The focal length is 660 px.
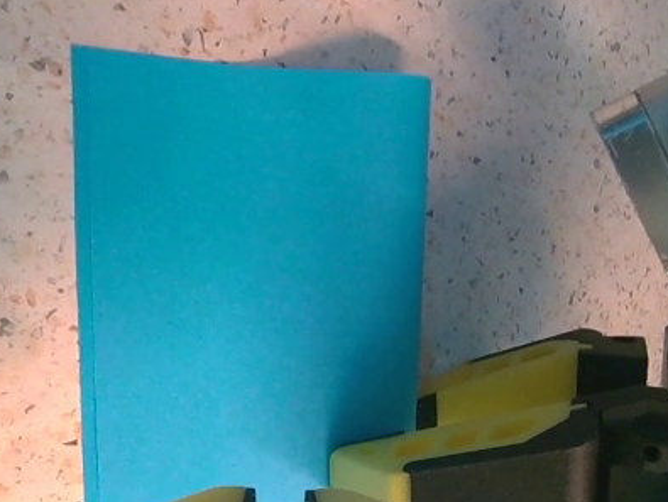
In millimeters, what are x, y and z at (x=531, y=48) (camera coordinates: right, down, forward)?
(65, -67, 227)

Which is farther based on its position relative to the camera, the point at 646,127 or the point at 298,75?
the point at 298,75

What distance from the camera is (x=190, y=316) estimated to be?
0.485 feet

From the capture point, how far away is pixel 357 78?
6.27 inches

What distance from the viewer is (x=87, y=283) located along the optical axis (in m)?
0.132

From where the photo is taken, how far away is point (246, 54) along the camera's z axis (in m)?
0.153

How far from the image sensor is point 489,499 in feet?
0.429

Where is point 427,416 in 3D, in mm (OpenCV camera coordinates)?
(26, 47, 189)

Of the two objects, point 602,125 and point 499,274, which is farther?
point 499,274

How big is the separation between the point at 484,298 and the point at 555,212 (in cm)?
4.8

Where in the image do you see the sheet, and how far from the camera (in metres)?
(256, 262), 0.156 metres

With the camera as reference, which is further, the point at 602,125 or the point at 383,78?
the point at 383,78

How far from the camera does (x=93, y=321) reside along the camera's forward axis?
13.3 centimetres

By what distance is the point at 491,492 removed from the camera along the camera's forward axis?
0.428 feet

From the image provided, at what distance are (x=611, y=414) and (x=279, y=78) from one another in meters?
0.100

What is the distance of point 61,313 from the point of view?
0.129m

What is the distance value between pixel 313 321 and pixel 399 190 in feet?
0.131

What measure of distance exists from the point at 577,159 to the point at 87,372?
0.637 ft
